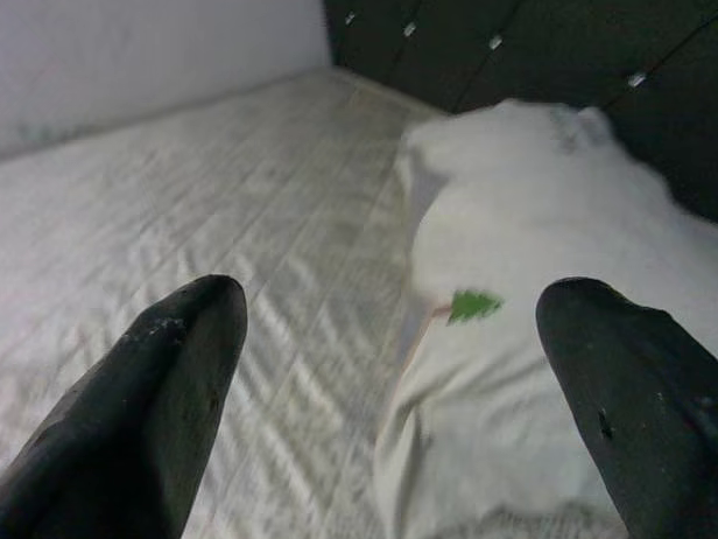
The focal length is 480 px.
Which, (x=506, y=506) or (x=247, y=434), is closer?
(x=506, y=506)

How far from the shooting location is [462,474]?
1.308 ft

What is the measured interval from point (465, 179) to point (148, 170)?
2.508ft

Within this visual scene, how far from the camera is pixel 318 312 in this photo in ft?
2.083

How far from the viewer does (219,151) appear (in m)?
1.081

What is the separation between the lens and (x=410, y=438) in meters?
0.394

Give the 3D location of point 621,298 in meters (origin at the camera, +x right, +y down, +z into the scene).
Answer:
(0.047, 0.005, 0.084)

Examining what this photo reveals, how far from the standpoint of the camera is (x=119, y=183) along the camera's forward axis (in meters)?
1.010

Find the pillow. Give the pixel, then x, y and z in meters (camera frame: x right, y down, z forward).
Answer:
(539, 224), at (0.174, -0.043, 0.457)

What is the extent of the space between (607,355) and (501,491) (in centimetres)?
36.7

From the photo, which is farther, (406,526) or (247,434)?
(247,434)

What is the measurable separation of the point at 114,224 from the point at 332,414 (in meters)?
0.611

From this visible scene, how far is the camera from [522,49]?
837 mm

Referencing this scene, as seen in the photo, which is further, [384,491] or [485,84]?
[485,84]

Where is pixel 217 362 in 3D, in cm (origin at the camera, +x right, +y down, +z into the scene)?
(-2.6, 1.7, 8.6)

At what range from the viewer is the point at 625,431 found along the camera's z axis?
7.1cm

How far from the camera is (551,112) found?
0.657 m

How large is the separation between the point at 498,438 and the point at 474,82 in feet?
2.620
